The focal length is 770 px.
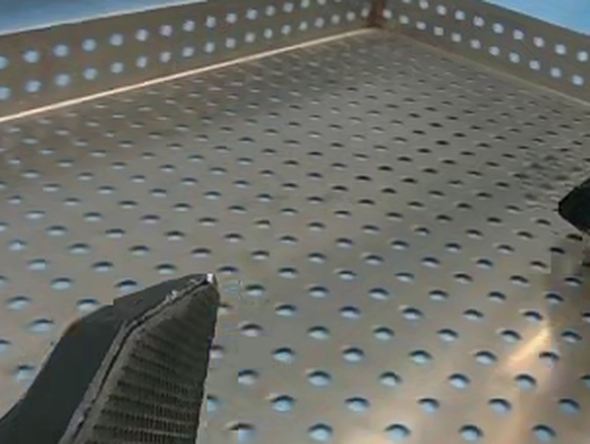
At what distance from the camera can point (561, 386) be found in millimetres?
229

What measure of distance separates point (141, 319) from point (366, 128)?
0.30 meters

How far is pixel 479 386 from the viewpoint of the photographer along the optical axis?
0.23m

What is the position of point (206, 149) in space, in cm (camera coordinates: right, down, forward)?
(-3.8, -3.2, 34.5)

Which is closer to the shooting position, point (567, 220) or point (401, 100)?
point (567, 220)

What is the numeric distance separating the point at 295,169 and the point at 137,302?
9.76 inches

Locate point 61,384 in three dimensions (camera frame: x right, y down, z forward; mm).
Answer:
(-22, 15, 76)

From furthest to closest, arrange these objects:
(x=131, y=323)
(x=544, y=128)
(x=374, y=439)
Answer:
1. (x=544, y=128)
2. (x=374, y=439)
3. (x=131, y=323)

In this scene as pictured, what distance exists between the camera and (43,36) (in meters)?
0.36

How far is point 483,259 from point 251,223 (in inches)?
3.51

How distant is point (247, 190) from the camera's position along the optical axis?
31.6 centimetres

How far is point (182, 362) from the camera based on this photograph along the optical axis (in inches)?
3.71

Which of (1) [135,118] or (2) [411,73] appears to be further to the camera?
(2) [411,73]

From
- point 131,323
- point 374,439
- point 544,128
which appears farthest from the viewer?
point 544,128

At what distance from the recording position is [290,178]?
0.33 m

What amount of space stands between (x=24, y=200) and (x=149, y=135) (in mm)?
71

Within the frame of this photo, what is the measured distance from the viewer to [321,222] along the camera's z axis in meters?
0.30

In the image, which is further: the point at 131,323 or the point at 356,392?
the point at 356,392

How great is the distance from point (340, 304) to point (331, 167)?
0.10 meters

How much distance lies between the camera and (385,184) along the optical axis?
328mm

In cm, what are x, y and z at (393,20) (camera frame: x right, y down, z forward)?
(6.7, -13.7, 51.0)

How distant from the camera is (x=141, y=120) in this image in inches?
14.39

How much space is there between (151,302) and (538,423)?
6.29 inches
